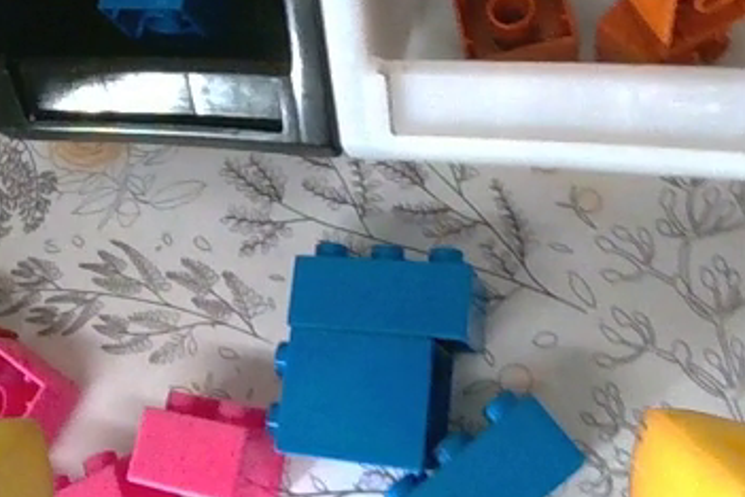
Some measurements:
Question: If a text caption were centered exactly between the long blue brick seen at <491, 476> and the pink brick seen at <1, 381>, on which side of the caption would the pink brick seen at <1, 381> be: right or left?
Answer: Left

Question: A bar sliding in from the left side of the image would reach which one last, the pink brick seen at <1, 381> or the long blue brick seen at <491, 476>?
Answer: The long blue brick

